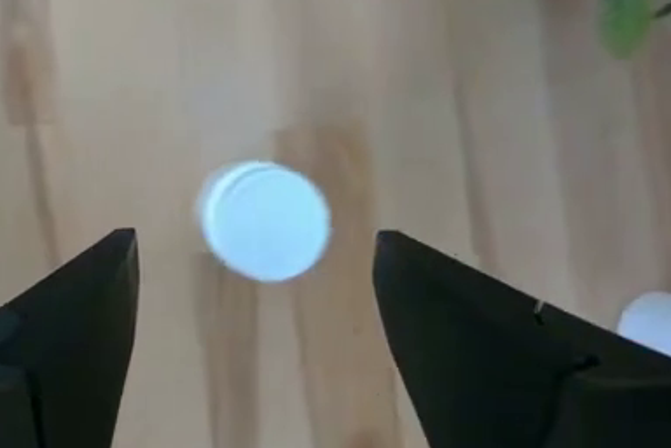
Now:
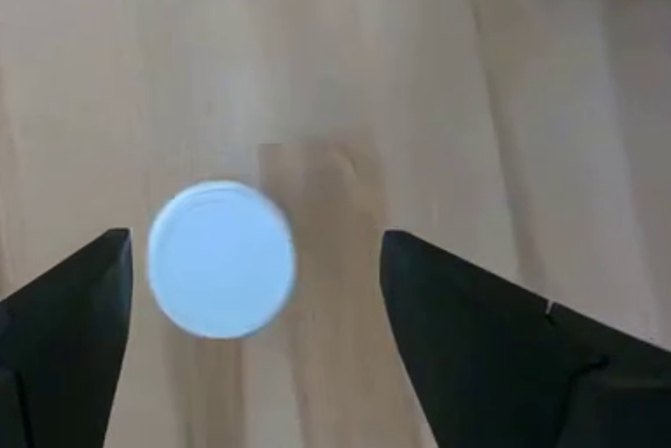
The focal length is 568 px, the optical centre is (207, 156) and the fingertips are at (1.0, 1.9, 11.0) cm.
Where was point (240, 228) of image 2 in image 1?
[283, 202]
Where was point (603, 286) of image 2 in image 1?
[538, 251]
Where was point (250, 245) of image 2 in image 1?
[289, 216]
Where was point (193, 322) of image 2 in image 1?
[249, 266]
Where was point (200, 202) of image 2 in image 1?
[256, 177]
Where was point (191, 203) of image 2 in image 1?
[247, 178]
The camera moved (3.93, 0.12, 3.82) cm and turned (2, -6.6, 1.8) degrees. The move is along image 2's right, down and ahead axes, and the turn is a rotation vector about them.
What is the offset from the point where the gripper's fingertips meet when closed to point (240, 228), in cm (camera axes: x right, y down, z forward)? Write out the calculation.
Match in image 1: (283, 202)
Lens distortion: small
Corrected for the turn = (283, 202) rotated by (-2, 6.6, -1.8) degrees = (353, 220)
Disparity in x = 353 - 240 = 113 px
Pixels from centre = 353 - 207 = 146 px
Depth = (focal length · move right - pixels from centre · move ahead) / disparity = (568 · 3.93 - 146 · 3.82) / 113 = (2232.24 - 557.72) / 113 = 1674.52 / 113 = 14.8 cm
Right of the camera = (x - centre x) · depth / focal length = (240 - 207) · 14.8 / 568 = 0.9 cm
Down from the camera = (y - centre y) · depth / focal length = (228 - 156) · 14.8 / 568 = 1.9 cm
From the fingertips = (right, down, depth) - fingertips = (0.9, 1.9, 14.8) - (1.0, 1.9, 11.0) = (-0.1, 0.0, 3.8) cm
Is that point where the fingertips would close? no
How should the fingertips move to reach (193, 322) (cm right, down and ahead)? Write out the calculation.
Match in image 1: (249, 266)
Lens distortion: small
Corrected for the turn = (249, 266) rotated by (-2, 6.6, -1.8) degrees = (320, 286)
Disparity in x = 320 - 193 = 127 px
Pixels from centre = 320 - 207 = 113 px
Depth = (focal length · move right - pixels from centre · move ahead) / disparity = (568 · 3.93 - 113 · 3.82) / 127 = (2232.24 - 431.66) / 127 = 1800.58 / 127 = 14.2 cm
Right of the camera = (x - centre x) · depth / focal length = (193 - 207) · 14.2 / 568 = -0.3 cm
Down from the camera = (y - centre y) · depth / focal length = (322 - 156) · 14.2 / 568 = 4.1 cm
From the fingertips = (right, down, depth) - fingertips = (-0.3, 4.1, 14.2) - (1.0, 1.9, 11.0) = (-1.3, 2.2, 3.2) cm
Is that point where the fingertips would close? no
